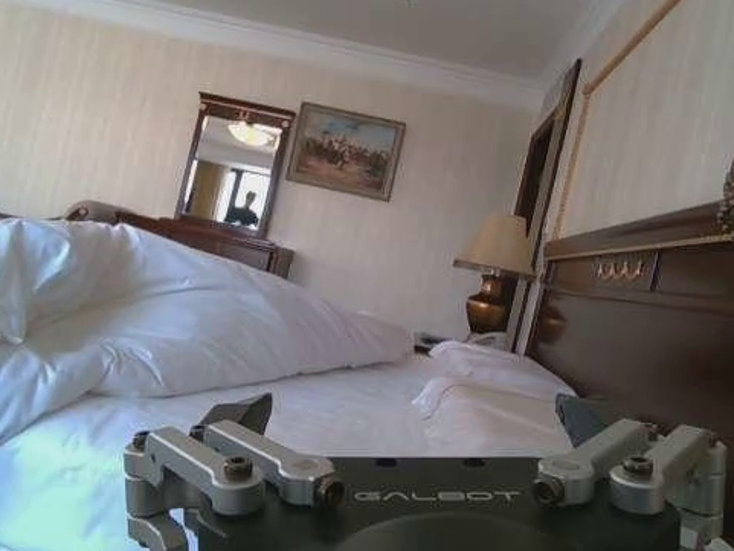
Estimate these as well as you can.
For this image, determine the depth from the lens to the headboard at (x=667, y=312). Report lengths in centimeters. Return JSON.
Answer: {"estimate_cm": 136.5}
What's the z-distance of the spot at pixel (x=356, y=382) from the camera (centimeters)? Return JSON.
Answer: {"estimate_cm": 168.9}
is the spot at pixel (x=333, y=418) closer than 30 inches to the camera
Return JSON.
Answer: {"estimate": false}
